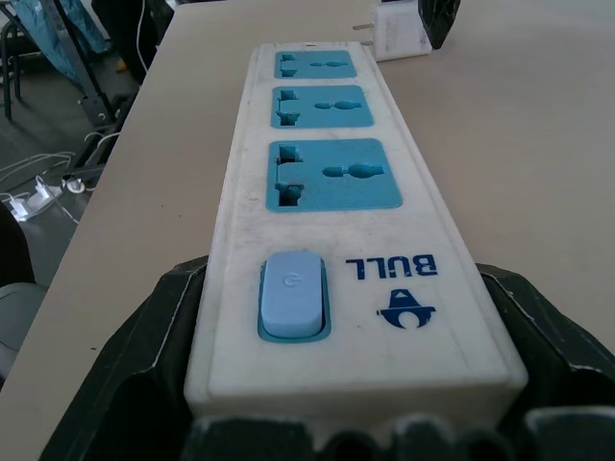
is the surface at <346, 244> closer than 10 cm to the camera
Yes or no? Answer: yes
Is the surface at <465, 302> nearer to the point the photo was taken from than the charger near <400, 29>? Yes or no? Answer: yes
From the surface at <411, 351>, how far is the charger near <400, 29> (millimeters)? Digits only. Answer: 251
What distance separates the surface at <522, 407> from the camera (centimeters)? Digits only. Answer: 6
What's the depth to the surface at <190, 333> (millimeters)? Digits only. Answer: 68
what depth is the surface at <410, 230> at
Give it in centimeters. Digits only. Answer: 8
